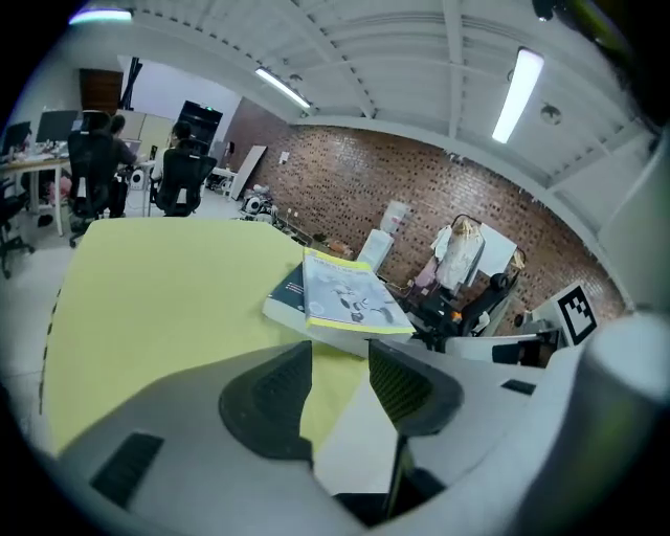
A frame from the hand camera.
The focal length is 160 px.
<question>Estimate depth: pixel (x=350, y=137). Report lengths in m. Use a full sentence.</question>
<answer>Looking through the camera, pixel (x=350, y=137) is about 2.62 m away.</answer>
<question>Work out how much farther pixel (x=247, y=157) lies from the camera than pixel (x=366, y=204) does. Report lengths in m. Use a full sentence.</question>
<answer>Relative to the camera, pixel (x=247, y=157) is deeper than pixel (x=366, y=204) by 1.34 m.</answer>
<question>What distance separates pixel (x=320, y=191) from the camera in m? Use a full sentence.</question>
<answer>Along the camera's viewing axis, pixel (x=320, y=191) is 3.00 m out.</answer>
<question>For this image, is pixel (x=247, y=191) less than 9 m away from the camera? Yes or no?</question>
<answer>Yes.</answer>
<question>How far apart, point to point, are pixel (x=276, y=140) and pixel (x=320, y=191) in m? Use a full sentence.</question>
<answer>Measured point to point, pixel (x=276, y=140) and pixel (x=320, y=191) are 2.43 m apart.</answer>
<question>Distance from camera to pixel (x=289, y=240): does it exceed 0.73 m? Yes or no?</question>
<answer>No.</answer>
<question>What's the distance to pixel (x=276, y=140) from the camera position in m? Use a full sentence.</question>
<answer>Along the camera's viewing axis, pixel (x=276, y=140) is 3.55 m out.</answer>
